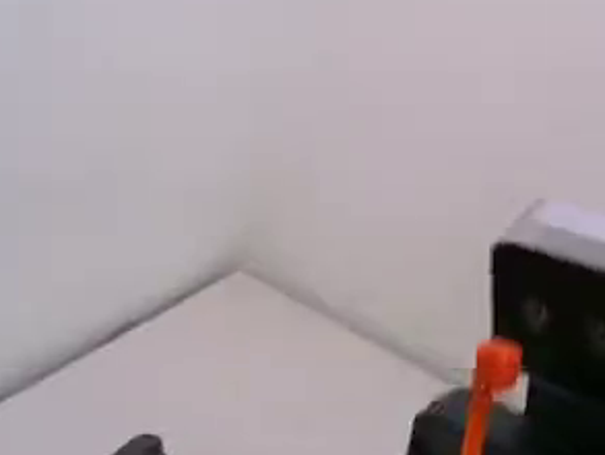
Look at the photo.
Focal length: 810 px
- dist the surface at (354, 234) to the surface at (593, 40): 374 mm
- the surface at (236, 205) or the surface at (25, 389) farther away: The surface at (236, 205)
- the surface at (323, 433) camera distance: 847 mm
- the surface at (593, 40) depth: 837 mm
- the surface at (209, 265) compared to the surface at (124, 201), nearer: The surface at (124, 201)
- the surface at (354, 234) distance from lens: 1019 mm
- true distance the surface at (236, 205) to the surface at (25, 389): 347 mm
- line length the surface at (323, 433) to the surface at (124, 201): 308 mm
